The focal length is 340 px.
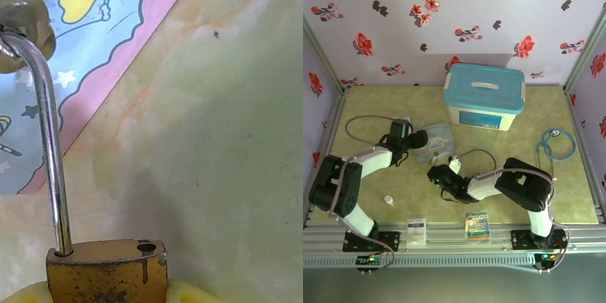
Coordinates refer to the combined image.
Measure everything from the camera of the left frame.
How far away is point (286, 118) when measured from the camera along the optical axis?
3.11 inches

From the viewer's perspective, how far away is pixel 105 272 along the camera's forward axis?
76mm

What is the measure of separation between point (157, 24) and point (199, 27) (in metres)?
0.01

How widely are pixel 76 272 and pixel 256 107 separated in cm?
5.6

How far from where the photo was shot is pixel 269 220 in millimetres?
80

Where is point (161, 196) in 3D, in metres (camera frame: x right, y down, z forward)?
(0.003, 0.013, 0.101)

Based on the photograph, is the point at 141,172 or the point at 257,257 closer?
the point at 257,257

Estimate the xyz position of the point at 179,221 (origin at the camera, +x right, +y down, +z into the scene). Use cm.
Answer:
(0.8, 2.0, 9.6)

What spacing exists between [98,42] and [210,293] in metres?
0.07

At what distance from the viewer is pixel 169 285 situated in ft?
0.29

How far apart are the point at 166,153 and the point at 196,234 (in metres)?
0.03

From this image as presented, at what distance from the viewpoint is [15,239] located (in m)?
0.16

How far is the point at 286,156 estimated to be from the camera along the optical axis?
0.258 feet

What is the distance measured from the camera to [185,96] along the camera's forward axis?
97 mm

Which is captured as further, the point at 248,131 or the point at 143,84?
the point at 143,84

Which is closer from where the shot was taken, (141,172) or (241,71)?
(241,71)

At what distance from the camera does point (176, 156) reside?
0.10 meters
